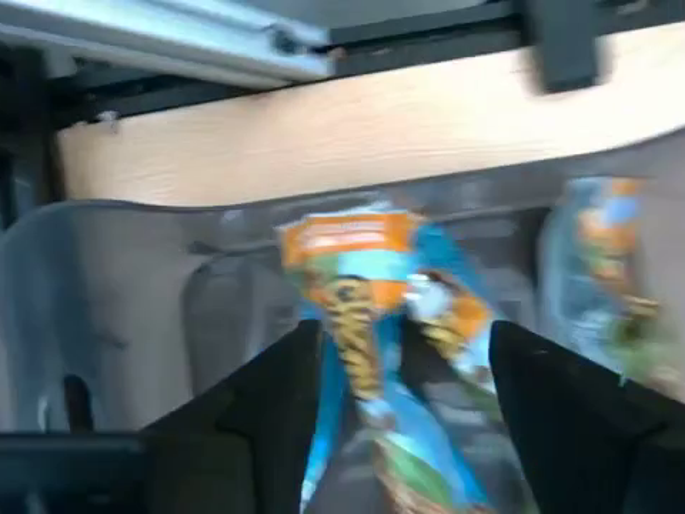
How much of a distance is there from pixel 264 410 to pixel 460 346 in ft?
0.29

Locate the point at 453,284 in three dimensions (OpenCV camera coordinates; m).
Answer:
(0.034, 0.009, 0.142)

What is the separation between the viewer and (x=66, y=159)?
18.5 cm

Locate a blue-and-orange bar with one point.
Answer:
[383, 336]

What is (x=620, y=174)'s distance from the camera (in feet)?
0.55

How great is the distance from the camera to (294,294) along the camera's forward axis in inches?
6.75

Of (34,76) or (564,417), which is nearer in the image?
(564,417)

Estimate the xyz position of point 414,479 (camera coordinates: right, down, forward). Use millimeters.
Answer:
(21, 63, 129)

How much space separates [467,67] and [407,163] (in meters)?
0.04

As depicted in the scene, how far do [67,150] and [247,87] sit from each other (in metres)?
0.07

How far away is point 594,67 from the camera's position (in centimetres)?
17.1

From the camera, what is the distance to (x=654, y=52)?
0.17 m

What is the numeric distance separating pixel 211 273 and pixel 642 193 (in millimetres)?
166

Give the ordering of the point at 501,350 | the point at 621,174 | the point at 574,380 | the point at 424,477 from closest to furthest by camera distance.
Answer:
the point at 574,380 → the point at 501,350 → the point at 424,477 → the point at 621,174

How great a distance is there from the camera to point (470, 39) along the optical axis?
178 mm

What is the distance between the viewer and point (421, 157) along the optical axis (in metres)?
0.17

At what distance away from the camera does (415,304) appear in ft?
0.46

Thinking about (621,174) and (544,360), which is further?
(621,174)
